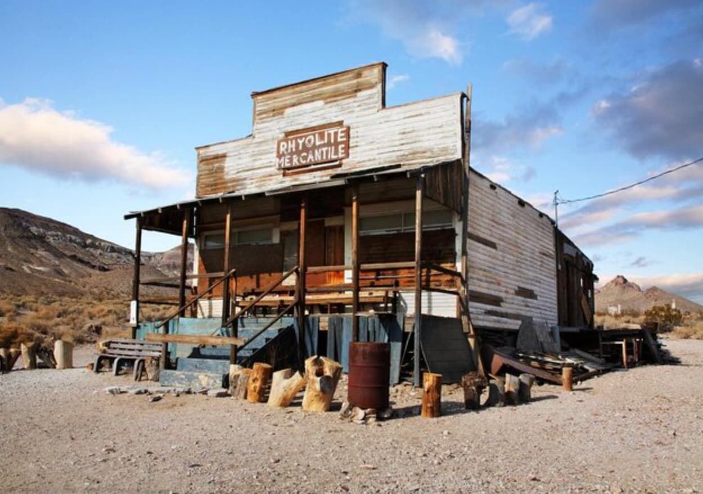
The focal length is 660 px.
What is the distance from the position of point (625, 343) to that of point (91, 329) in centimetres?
2382

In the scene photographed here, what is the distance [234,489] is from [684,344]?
27240 millimetres

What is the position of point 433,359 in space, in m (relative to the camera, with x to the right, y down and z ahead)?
(1.59, 2.19, 12.83)

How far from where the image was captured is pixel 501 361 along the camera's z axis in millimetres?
13625

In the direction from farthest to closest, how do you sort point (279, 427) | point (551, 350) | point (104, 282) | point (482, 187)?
point (104, 282) > point (551, 350) > point (482, 187) > point (279, 427)

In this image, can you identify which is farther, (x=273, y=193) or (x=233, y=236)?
(x=233, y=236)

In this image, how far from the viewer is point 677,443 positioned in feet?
25.9

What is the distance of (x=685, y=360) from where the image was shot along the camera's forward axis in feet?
68.2

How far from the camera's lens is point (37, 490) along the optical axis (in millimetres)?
5871

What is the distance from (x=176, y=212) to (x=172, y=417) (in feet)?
29.4

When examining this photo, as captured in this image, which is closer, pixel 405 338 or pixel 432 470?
pixel 432 470

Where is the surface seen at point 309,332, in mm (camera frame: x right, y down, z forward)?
(-873, 1786, 13766)

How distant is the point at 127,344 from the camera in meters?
15.6

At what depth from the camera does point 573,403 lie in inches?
431

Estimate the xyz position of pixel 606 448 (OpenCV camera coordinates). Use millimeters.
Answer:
(2945, 2322, 7633)

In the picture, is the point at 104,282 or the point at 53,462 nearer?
the point at 53,462

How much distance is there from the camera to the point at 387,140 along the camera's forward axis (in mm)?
16391

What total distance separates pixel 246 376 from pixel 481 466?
16.9 ft

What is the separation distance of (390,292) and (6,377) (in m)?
8.94

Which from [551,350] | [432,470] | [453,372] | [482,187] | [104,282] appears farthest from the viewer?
[104,282]

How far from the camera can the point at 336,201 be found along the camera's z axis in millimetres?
16719

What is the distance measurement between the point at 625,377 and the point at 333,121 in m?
9.51

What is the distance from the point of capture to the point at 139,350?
1522 cm
